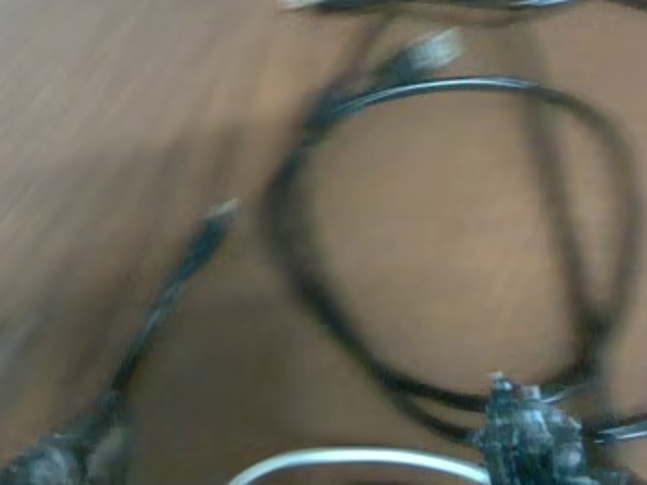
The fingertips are 0.092 meters off the table.
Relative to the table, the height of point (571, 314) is 0.000 meters.
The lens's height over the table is 0.191 meters.
